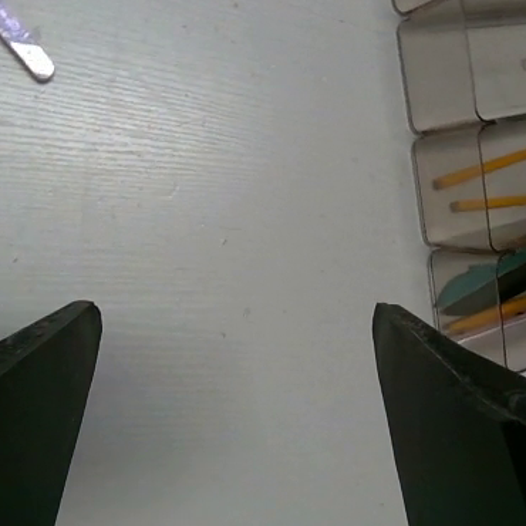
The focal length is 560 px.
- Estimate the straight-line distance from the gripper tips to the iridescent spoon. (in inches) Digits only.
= 8.5
